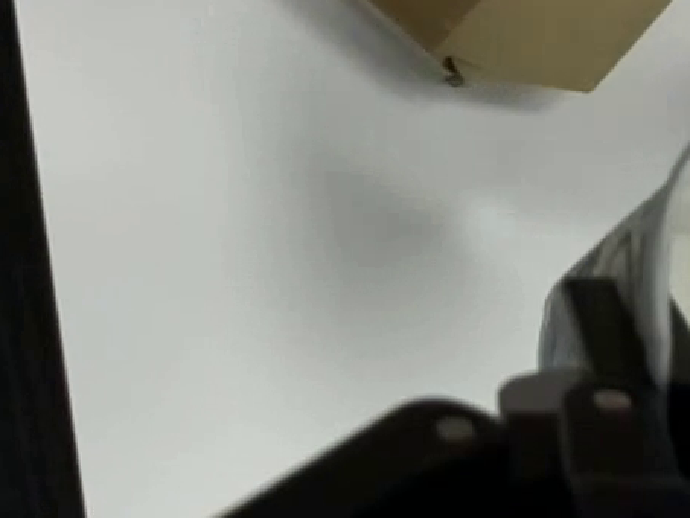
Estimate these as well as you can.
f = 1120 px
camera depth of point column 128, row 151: 13.9in
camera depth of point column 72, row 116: 13.8in
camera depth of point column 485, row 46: 11.8in
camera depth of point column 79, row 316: 14.2in
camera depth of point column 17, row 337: 44.4in
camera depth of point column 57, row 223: 14.0in
